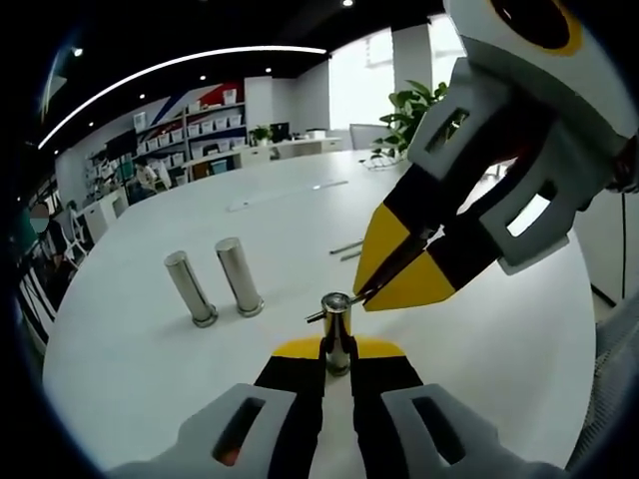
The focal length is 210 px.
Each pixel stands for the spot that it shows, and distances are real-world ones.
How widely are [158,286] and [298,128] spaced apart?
222.06 inches

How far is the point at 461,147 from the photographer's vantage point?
2.58 inches

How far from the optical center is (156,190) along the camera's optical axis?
2885 mm

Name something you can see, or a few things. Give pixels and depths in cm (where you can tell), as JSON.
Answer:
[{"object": "pin", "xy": [336, 321], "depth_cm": 9.2}, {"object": "thin cotter", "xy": [318, 315]}]

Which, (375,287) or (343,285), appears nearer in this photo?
(375,287)

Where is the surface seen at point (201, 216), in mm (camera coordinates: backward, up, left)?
(-371, 58, 269)

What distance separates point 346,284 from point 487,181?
0.77m

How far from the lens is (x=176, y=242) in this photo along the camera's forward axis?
0.28m

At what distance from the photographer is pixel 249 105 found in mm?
3953

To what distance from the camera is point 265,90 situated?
4003 mm

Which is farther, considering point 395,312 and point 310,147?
point 310,147

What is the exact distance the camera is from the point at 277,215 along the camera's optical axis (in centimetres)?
34.5

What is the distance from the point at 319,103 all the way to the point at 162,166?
137.84 inches

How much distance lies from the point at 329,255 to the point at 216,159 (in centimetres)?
467.1

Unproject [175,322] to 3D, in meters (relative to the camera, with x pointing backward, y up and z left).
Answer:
(-0.145, -0.072, 0.145)

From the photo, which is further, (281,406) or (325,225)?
(325,225)

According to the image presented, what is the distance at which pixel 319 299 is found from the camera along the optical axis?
177mm

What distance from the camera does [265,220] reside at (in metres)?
0.33
